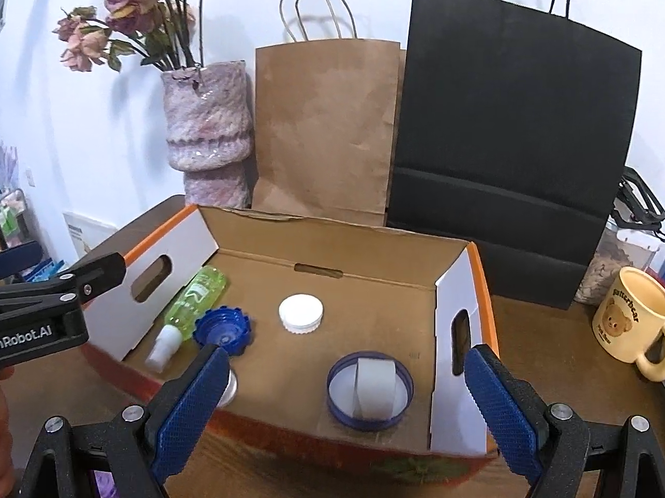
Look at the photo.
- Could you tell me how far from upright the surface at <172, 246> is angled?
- ~17°
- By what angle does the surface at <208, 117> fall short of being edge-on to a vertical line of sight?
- ~4°
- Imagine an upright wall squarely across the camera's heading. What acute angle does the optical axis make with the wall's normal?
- ~32°
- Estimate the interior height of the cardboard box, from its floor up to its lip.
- ~2.6 inches
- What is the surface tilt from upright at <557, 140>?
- ~1°
